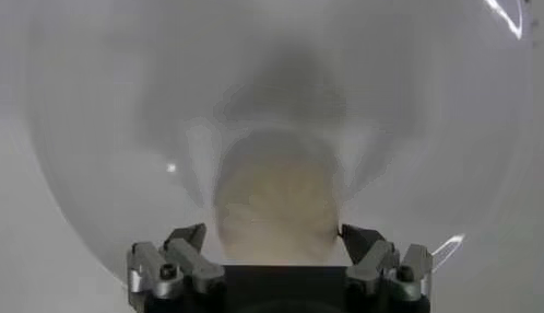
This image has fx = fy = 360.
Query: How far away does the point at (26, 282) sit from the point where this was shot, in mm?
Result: Its depth is about 243 millimeters.
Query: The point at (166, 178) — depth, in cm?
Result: Depth: 24.0 centimeters.
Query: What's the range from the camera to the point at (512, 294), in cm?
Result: 29.2 centimeters.
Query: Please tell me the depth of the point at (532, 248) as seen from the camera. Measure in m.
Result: Close to 0.287 meters.
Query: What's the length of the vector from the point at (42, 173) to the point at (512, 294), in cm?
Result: 36.3 centimeters or so.
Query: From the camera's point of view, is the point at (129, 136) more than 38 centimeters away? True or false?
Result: False
